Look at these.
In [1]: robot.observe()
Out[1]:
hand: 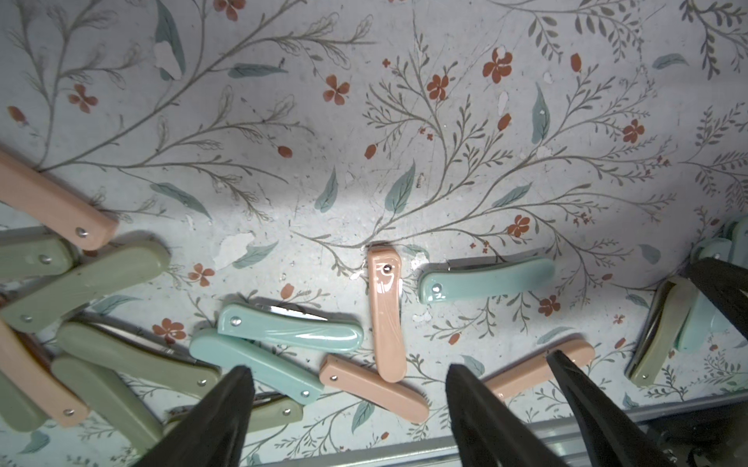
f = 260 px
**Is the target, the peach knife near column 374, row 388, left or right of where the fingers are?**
right

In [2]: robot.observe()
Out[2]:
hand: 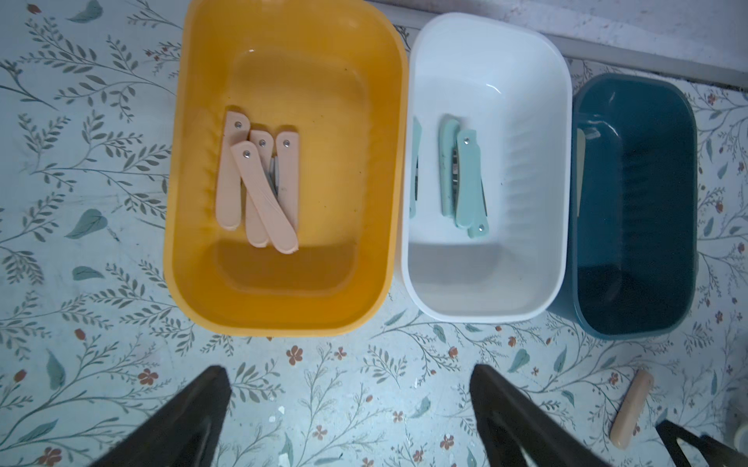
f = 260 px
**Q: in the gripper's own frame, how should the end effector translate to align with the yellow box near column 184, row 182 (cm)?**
11.8 left, 3.5 up

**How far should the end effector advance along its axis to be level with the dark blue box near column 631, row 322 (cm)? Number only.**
14.6

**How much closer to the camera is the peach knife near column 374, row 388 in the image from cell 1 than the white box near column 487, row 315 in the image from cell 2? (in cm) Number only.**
3.4

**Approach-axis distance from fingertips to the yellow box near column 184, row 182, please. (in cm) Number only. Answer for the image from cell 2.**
11.4

